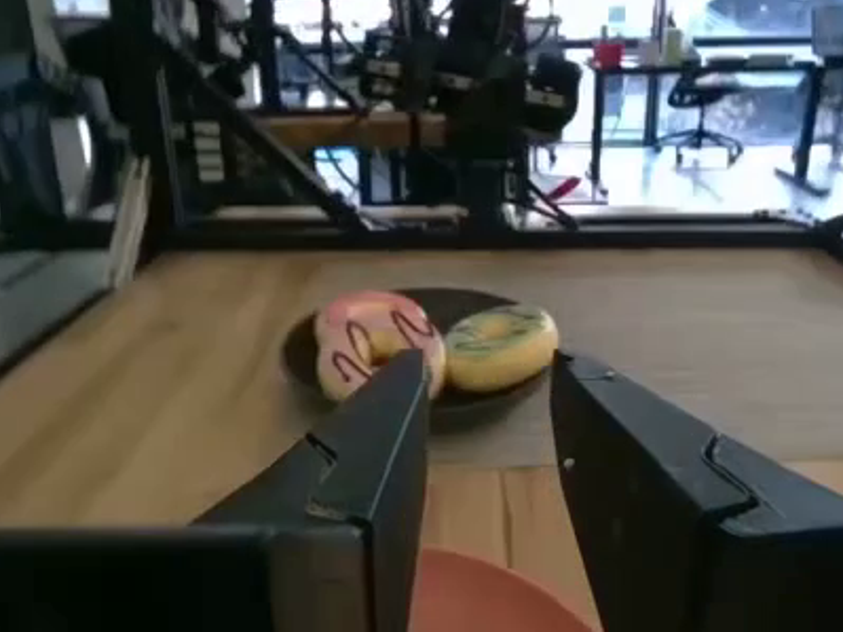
1. With the origin at the pink donut located at (370, 324) and x increasing to the left in the image, is the tiny yellow donut located at (503, 339)'s x coordinate positive or negative?
Negative
2. Pushing the tiny yellow donut located at (503, 339) over toward the pink donut located at (370, 324): right or left, camera view?
Left
